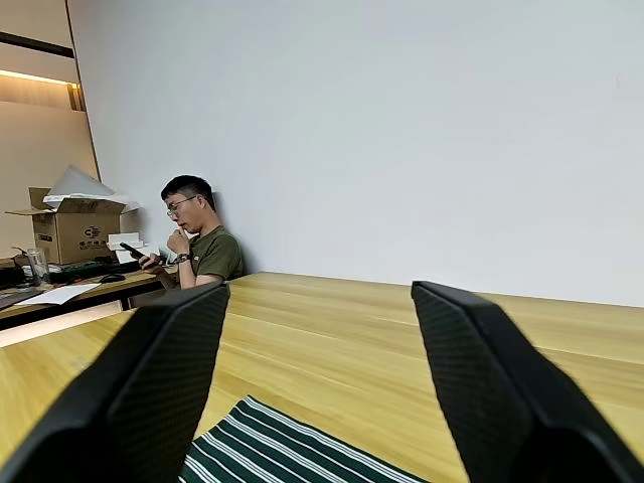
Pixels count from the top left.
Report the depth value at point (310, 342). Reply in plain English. The camera sees point (310, 342) at a depth of 58.9 cm.
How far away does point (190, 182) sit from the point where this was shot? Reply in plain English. Seen from the camera, point (190, 182) lies at a depth of 120.5 cm.
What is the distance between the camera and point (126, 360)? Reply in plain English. Measured from the camera, point (126, 360) is 6.0 cm away.
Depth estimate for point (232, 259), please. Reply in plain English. The distance between the lens and point (232, 259) is 118.1 cm.
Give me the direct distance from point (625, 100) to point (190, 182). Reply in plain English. Straight-line distance, point (625, 100) to point (190, 182): 124.9 cm.
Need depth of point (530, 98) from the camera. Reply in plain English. Point (530, 98) is at a depth of 59.3 cm.
